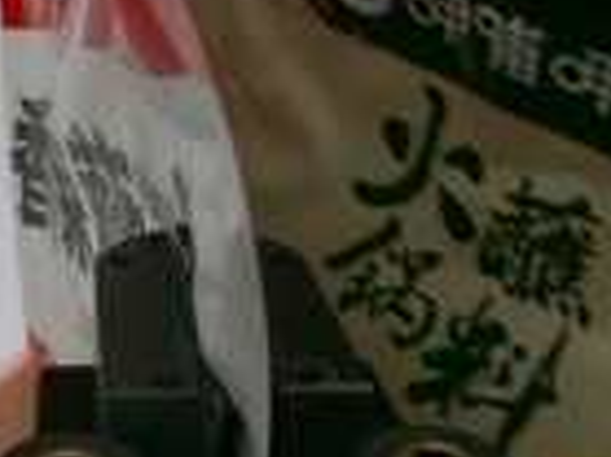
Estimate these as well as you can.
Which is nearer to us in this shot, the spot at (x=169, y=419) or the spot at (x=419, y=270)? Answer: the spot at (x=169, y=419)
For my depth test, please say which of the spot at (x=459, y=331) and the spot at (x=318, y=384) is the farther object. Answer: the spot at (x=459, y=331)
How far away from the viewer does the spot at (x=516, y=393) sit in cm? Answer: 16.6 centimetres
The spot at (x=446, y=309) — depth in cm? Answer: 17.1 centimetres
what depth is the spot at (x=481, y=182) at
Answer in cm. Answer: 15.7 centimetres
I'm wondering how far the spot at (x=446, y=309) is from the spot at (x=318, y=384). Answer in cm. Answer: 9.5 centimetres
